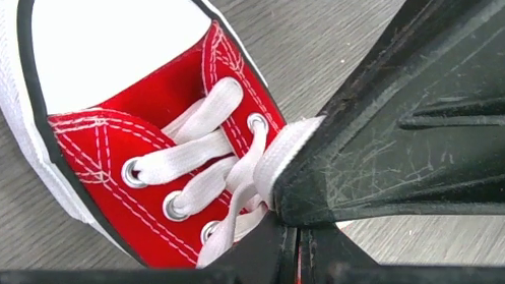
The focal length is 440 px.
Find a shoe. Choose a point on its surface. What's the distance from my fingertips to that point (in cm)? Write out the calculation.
Where the fingertips would meet: pixel (296, 202), depth ≈ 14.9 cm
Shoe: pixel (145, 120), depth ≈ 14.1 cm
Ahead = object depth - fingertip depth = 14.1 - 14.9 = -0.8 cm
Right of the fingertips ≈ -4.8 cm
Down from the fingertips ≈ -2.7 cm
Straight-line distance = √(ahead² + right² + down²) = √((-0.8)² + (-4.8)² + (-2.7)²) = 5.6 cm
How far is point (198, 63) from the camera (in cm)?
15.5
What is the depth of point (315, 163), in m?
0.10
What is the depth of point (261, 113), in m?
0.17
